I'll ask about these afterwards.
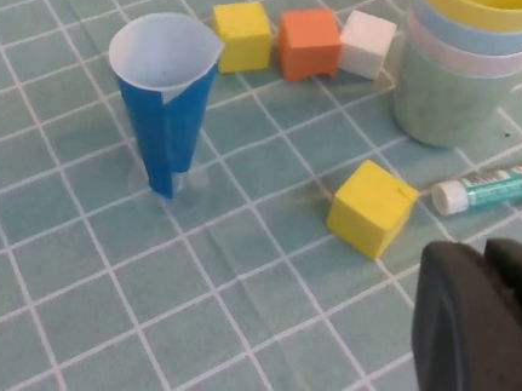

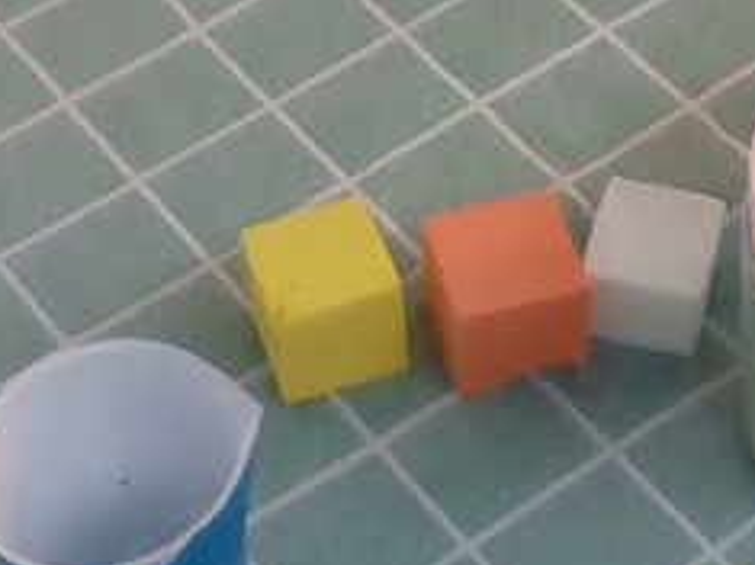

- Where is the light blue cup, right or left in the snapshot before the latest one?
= right
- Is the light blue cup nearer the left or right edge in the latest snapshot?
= left
